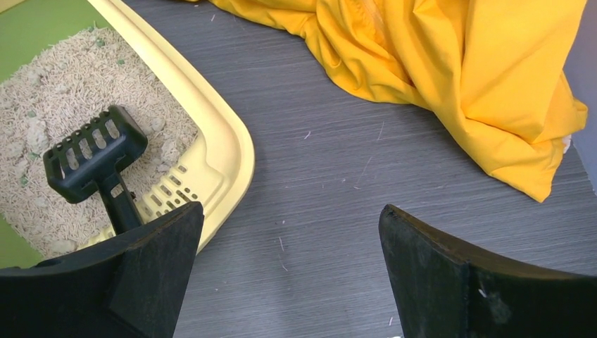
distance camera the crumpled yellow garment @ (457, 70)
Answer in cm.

29.6

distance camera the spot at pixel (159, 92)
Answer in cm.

36.9

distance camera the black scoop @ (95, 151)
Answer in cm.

29.3

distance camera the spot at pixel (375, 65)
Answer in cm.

35.9

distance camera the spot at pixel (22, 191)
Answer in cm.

33.9

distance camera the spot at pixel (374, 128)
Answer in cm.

38.4

